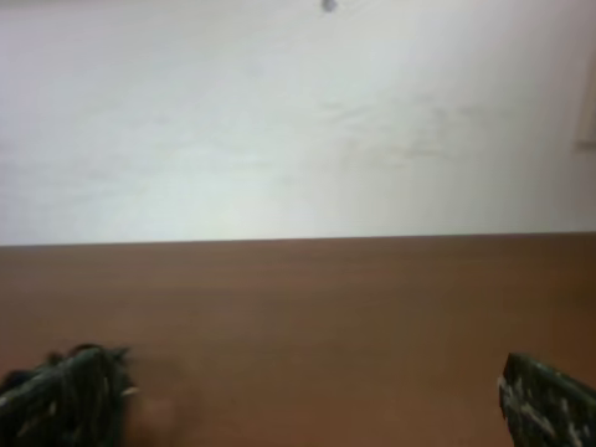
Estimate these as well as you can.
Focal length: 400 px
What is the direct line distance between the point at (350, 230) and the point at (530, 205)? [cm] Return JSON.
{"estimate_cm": 27.2}

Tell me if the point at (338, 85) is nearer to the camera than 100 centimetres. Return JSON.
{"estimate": true}

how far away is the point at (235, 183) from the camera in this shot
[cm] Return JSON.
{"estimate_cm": 62.5}

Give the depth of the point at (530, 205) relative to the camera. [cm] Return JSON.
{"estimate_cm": 59.2}

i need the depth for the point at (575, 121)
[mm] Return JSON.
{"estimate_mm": 539}

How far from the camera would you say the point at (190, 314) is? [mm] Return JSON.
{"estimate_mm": 472}

